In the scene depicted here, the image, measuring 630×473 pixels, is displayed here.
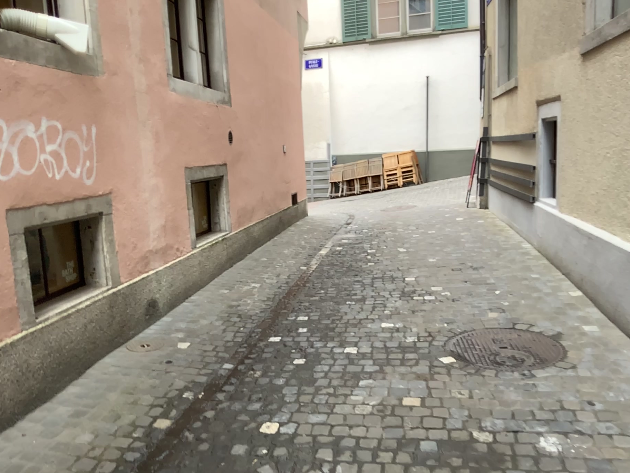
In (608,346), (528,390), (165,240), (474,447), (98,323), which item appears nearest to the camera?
(474,447)

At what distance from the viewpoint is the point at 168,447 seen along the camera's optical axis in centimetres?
267

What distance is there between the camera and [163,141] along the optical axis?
482 centimetres

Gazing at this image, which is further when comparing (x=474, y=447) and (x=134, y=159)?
(x=134, y=159)

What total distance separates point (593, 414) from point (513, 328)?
1.22 metres

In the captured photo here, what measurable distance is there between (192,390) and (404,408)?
126 centimetres

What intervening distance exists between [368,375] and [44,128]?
7.88ft

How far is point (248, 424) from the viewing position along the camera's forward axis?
9.34 feet

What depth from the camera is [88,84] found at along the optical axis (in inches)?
143

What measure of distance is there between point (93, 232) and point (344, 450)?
2353 millimetres

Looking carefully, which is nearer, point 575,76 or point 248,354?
point 248,354

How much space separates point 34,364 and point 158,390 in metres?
0.70

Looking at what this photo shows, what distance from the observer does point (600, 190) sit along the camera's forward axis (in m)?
4.00

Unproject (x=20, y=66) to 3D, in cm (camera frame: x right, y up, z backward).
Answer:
(-162, 94, -301)

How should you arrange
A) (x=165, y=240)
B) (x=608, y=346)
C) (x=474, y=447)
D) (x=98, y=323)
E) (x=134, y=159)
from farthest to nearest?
(x=165, y=240), (x=134, y=159), (x=98, y=323), (x=608, y=346), (x=474, y=447)

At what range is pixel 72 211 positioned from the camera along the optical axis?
3397 millimetres

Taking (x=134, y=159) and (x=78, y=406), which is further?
(x=134, y=159)

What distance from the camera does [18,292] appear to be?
293cm

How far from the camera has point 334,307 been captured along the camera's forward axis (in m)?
4.64

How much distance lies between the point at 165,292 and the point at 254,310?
0.78 metres

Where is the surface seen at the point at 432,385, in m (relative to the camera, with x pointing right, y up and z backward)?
(0.67, -0.84, -3.12)

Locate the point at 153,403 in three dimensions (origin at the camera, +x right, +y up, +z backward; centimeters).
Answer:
(-92, -95, -310)

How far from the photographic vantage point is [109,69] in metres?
3.93
